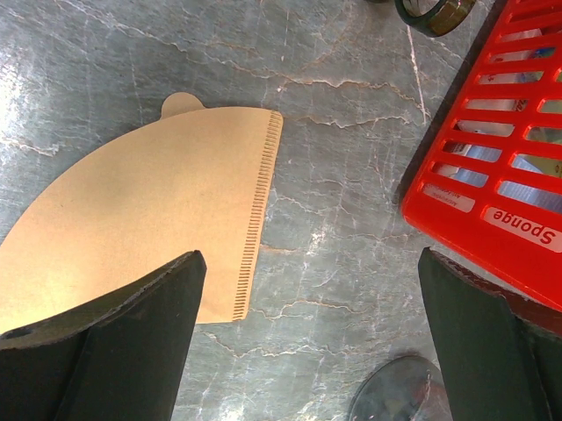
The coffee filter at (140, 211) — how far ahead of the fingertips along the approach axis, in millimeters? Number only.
28
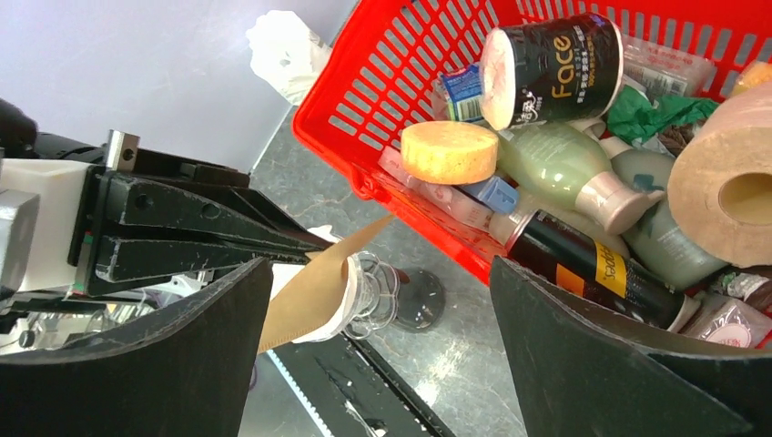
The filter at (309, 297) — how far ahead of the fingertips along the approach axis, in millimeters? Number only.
26
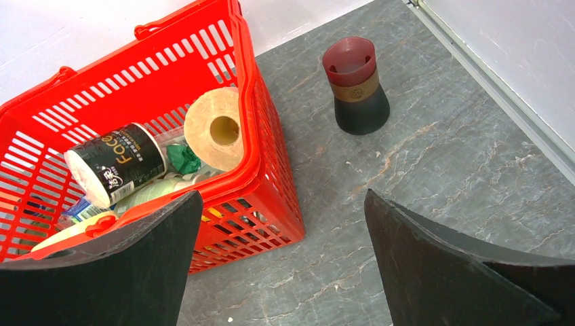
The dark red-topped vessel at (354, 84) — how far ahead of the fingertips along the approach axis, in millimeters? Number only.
255
